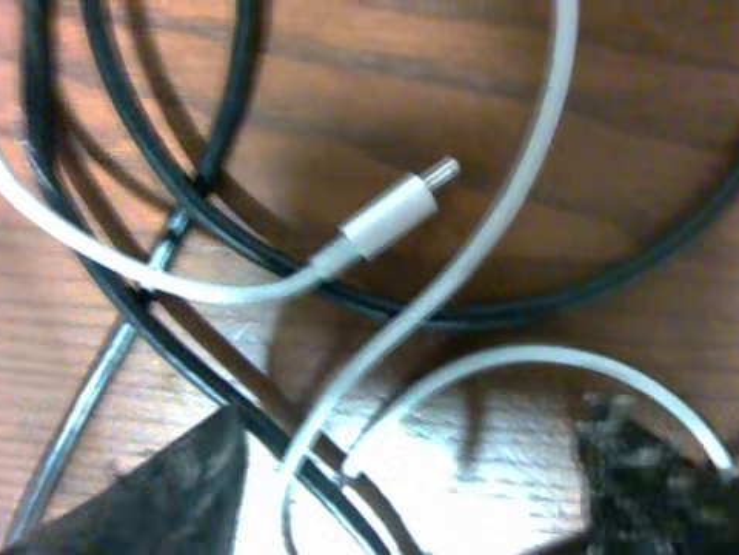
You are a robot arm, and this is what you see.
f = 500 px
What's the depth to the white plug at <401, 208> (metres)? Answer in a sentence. Along the camera's viewing axis, the white plug at <401, 208> is 0.097 m out.
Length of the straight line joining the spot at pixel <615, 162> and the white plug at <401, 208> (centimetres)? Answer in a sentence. The distance of the spot at pixel <615, 162> from the white plug at <401, 208> is about 4.2 cm.
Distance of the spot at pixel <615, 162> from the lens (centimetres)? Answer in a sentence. The camera sees the spot at pixel <615, 162> at a depth of 9.3 cm.
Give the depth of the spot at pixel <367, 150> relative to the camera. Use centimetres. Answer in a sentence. The distance between the lens and the spot at pixel <367, 150> is 10.0 cm.
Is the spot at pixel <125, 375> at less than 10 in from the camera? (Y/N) Y
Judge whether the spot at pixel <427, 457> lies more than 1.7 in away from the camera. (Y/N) Y
